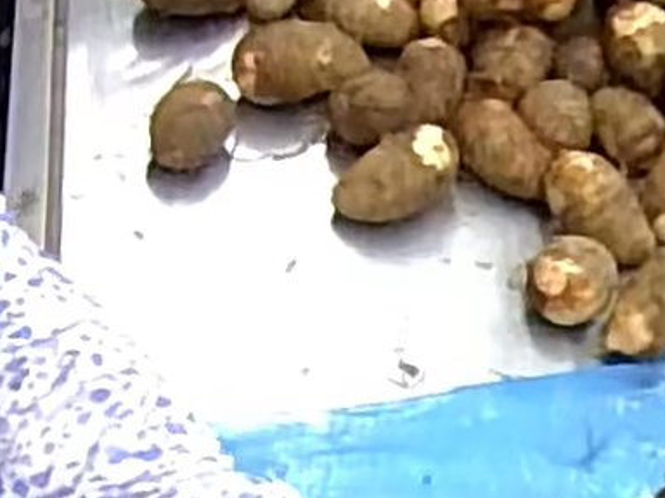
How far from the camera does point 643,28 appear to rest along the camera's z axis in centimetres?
57.9

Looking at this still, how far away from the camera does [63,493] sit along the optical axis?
14.25 inches

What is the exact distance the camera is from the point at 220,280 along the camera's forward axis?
554 millimetres

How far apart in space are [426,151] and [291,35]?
0.314 feet

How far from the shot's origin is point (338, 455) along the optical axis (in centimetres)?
48.4

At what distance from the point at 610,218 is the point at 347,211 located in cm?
11.6

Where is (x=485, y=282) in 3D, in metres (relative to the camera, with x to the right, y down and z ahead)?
(0.068, 0.015, 0.555)

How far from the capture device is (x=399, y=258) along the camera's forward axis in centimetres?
56.7

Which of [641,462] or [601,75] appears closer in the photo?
[641,462]

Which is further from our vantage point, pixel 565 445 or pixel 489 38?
pixel 489 38

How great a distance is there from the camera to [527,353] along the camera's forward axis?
53.5 centimetres

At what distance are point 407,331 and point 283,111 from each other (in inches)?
5.61

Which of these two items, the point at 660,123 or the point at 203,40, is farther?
the point at 203,40

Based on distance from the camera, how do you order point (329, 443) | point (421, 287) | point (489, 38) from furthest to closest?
point (489, 38) > point (421, 287) > point (329, 443)

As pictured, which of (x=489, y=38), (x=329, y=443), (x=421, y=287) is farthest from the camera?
(x=489, y=38)

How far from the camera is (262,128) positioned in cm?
61.1

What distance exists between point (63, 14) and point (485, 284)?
0.27 m

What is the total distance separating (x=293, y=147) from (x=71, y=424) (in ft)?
0.86

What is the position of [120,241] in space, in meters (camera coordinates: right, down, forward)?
(-0.097, -0.004, 0.562)

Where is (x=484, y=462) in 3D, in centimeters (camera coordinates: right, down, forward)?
(5.9, 8.4, 48.9)

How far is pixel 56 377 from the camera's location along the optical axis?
37.8 cm

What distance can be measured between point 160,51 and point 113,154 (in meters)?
0.08

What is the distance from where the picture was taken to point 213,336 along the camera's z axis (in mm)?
532
